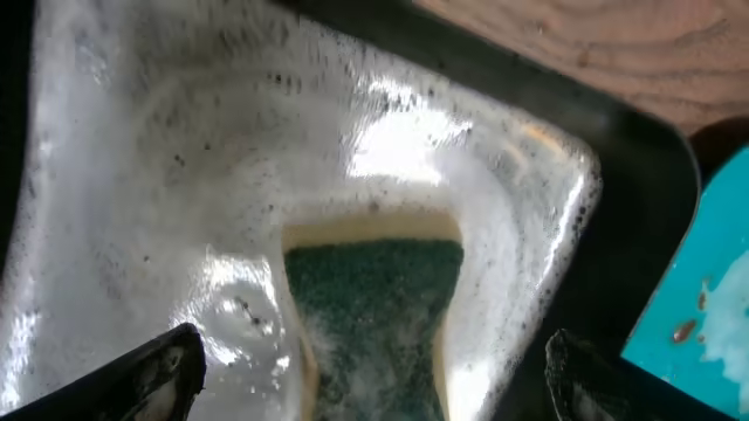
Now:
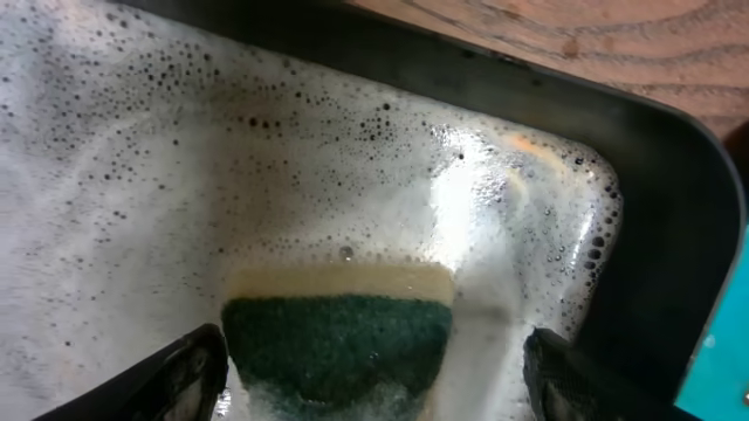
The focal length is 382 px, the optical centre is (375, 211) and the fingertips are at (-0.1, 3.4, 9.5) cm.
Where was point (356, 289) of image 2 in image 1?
[388, 234]
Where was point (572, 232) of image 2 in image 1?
[563, 200]
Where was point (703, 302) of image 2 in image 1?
[660, 265]
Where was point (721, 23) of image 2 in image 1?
[694, 52]
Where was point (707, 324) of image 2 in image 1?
[660, 281]
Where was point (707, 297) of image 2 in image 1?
[663, 262]
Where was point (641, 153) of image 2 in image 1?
[623, 151]
